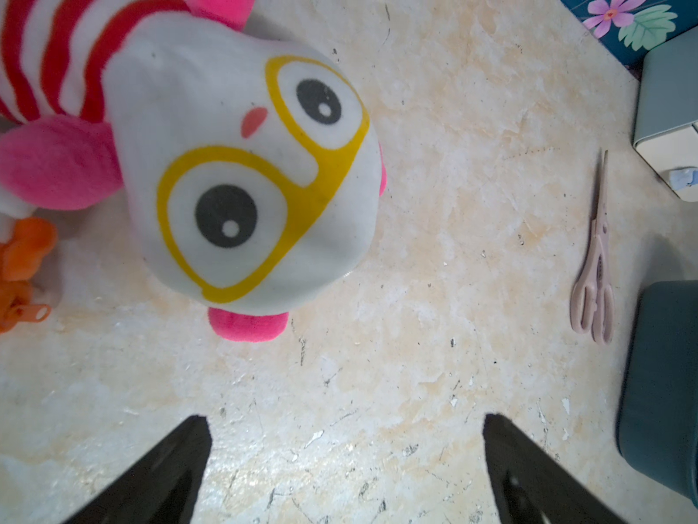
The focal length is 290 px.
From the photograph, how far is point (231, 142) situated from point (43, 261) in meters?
0.120

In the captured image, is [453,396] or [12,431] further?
[453,396]

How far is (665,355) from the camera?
325 millimetres

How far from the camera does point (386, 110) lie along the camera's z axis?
0.225 metres

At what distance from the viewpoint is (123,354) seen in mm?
153

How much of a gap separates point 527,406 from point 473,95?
0.279 metres

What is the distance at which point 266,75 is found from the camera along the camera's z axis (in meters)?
0.108

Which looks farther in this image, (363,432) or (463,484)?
(463,484)

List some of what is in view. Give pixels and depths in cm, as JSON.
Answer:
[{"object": "white plush toy", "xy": [241, 181], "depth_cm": 10.3}]

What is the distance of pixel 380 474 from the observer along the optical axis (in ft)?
0.697

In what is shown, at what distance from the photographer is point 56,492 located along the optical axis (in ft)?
0.460

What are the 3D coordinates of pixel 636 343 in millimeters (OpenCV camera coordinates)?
(356, 95, 356)

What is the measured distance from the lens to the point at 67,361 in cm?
14.4

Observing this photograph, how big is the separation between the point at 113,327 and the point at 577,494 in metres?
0.193

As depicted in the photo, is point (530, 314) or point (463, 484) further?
point (530, 314)

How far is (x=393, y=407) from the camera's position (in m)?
0.219

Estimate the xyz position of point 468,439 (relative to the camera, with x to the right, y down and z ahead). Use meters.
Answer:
(0.103, 0.142, 0.249)

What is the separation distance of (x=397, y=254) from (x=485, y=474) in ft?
0.658
